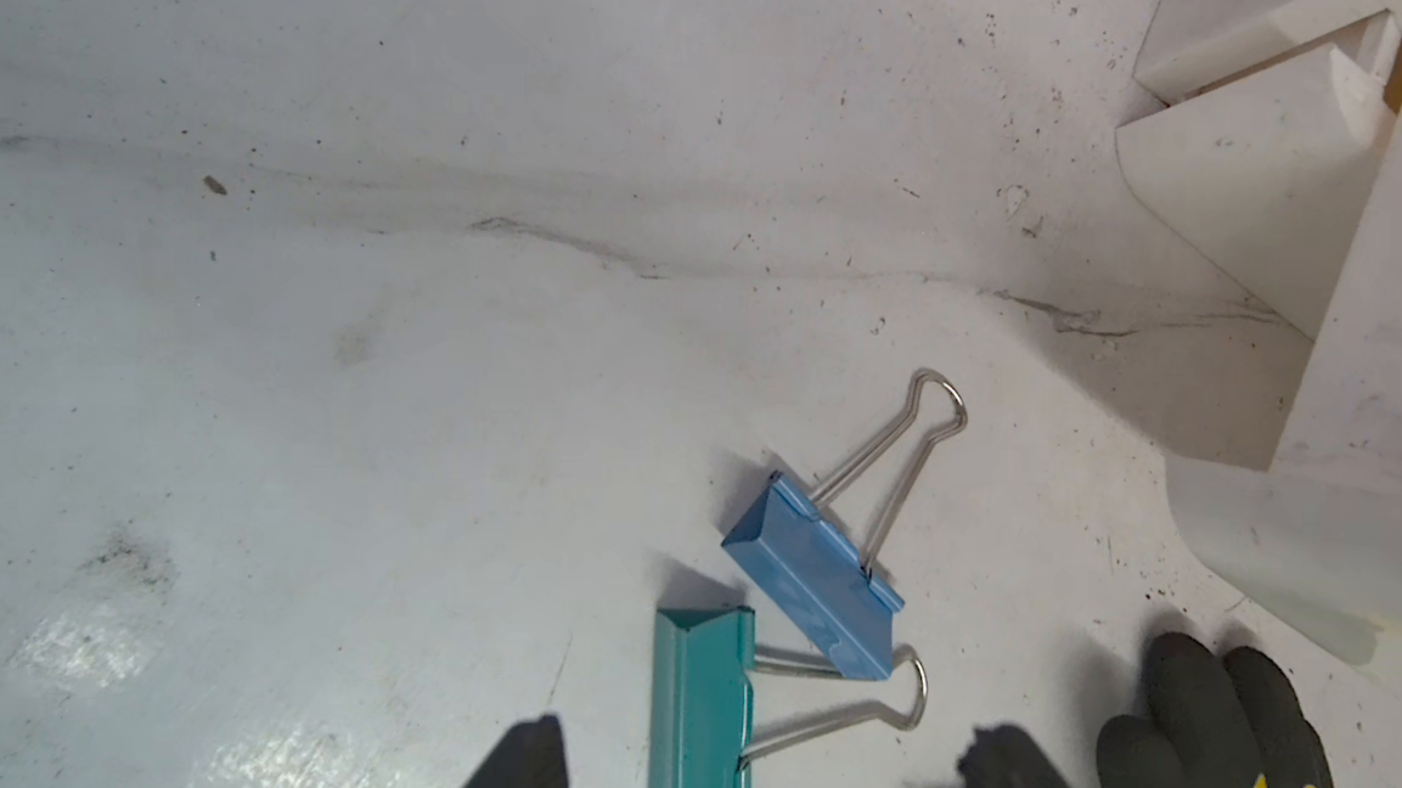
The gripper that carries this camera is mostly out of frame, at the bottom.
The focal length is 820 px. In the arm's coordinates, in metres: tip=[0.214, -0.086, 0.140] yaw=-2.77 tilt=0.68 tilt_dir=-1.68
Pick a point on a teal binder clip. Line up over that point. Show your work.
Teal binder clip: pixel (703, 643)
Where the gripper would land: (610, 573)
Error right in the picture ≈ 0.021 m
Error up in the picture ≈ -0.016 m
Picture right, in the arm's axes = (cos(yaw), sin(yaw)) = (cos(-2.77), sin(-2.77)) = (-0.932, -0.363)
Picture up, in the arm's axes = (-sin(yaw), cos(yaw)) = (0.363, -0.932)
Move = error right × picture right + error up × picture up = 0.021 × (-0.932, -0.363) + (-0.016) × (0.363, -0.932) = (-0.025, 0.007) m
Goal = tip + move = (0.214, -0.086) + (-0.025, 0.007) = (0.189, -0.079) m
Length of the move = √((-0.025)² + 0.007²) = 0.026 m
Lined up to begin with (within 0.02 m)? 0.026 ≥ 0.02, so no
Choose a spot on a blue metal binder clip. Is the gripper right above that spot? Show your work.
Blue metal binder clip: pixel (800, 557)
Where the gripper would land: (610, 573)
Error right in the picture ≈ 0.046 m
Error up in the picture ≈ 0.003 m
Picture right, in the arm's axes = (cos(yaw), sin(yaw)) = (cos(-2.77), sin(-2.77)) = (-0.932, -0.363)
Picture up, in the arm's axes = (-sin(yaw), cos(yaw)) = (0.363, -0.932)
Move = error right × picture right + error up × picture up = 0.046 × (-0.932, -0.363) + 0.003 × (0.363, -0.932) = (-0.042, -0.019) m
Goal = tip + move = (0.214, -0.086) + (-0.042, -0.019) = (0.172, -0.105) m
Length of the move = √((-0.042)² + (-0.019)²) = 0.046 m
Lined up (within 0.02 m)? 0.046 ≥ 0.02, so no
